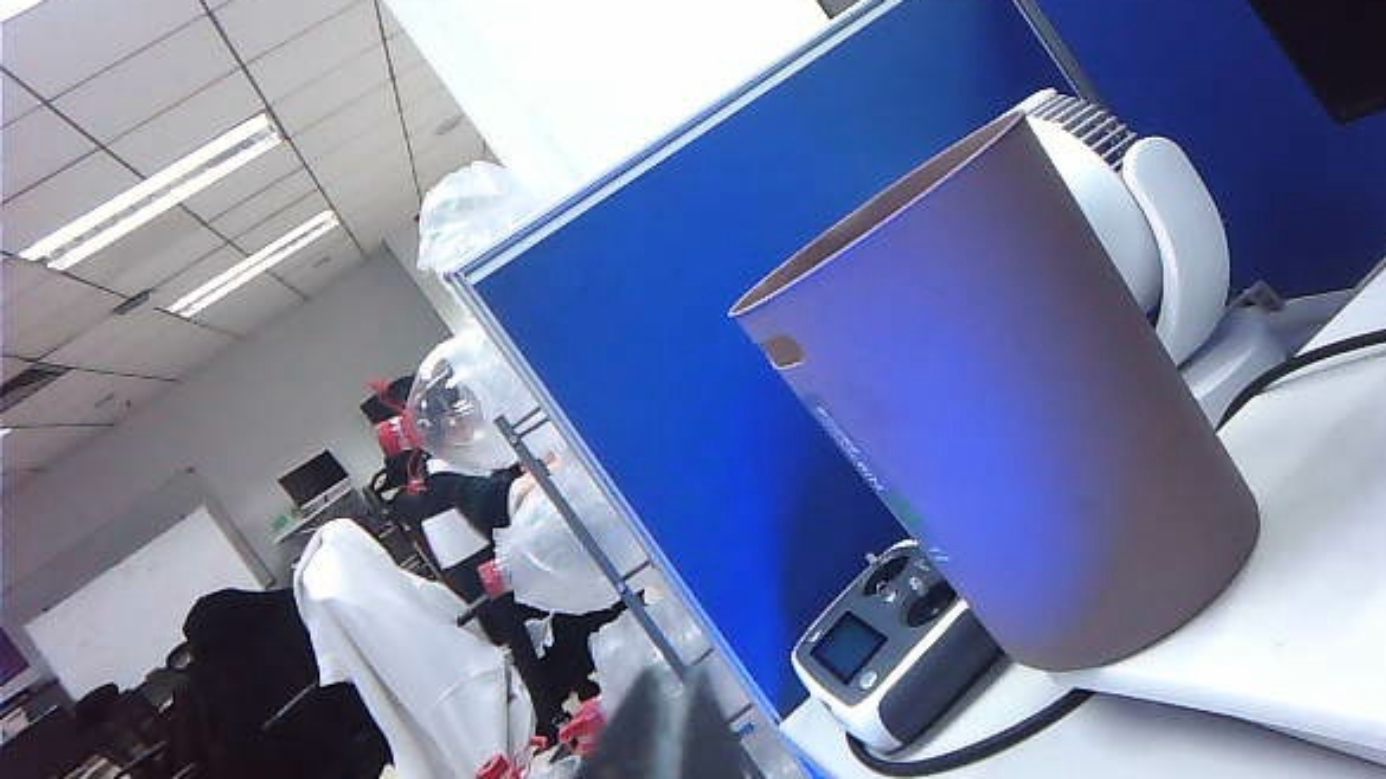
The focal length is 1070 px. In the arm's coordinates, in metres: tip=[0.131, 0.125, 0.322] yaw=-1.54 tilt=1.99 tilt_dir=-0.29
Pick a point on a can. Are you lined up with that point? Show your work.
Can: at (1008, 387)
Going straight down, the gripper lands: below the picture
Gap right in the picture ≈ 0.081 m
Gap up in the picture ≈ 0.428 m
Picture right, in the arm's axes = (cos(yaw), sin(yaw)) = (cos(-1.54), sin(-1.54)) = (0.031, -1.000)
Picture up, in the arm's axes = (-sin(yaw), cos(yaw)) = (1.000, 0.031)
Move = gap right · picture right + gap up · picture up = 0.081 · (0.031, -1.000) + 0.428 · (1.000, 0.031) = (0.431, -0.068) m
Target = tip + move = (0.131, 0.125) + (0.431, -0.068) = (0.562, 0.057) m
Length of the move = √(0.431² + (-0.068)²) = 0.436 m
Lined up (within 0.02 m)? 0.436 ≥ 0.02, so no
